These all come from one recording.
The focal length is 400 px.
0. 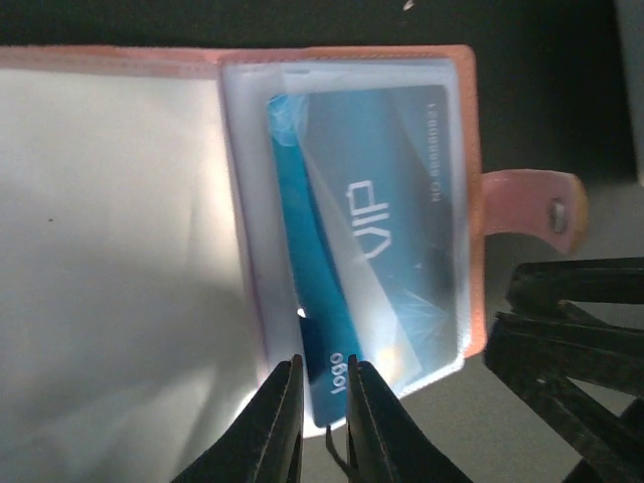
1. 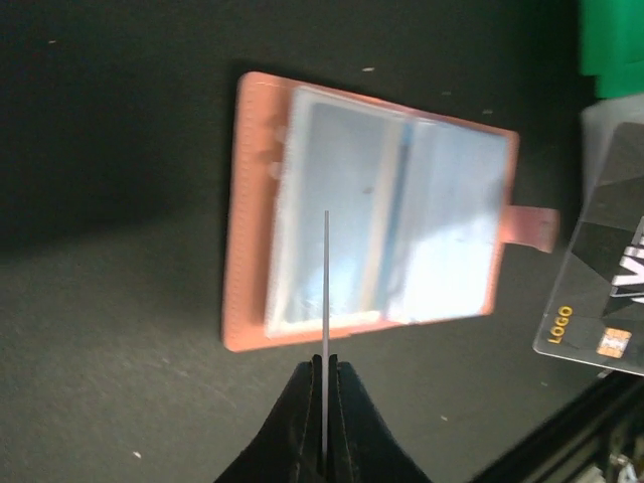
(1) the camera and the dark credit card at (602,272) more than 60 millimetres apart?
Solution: yes
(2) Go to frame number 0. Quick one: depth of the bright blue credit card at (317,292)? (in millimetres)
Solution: 98
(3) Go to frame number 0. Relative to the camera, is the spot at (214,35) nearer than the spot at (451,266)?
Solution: yes
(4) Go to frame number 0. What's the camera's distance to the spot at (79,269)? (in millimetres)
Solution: 77
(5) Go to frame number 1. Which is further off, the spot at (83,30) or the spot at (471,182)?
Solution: spot at (471,182)
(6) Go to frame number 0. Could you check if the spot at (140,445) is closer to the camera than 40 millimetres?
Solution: no
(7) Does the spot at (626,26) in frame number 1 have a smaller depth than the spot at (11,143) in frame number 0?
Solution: no
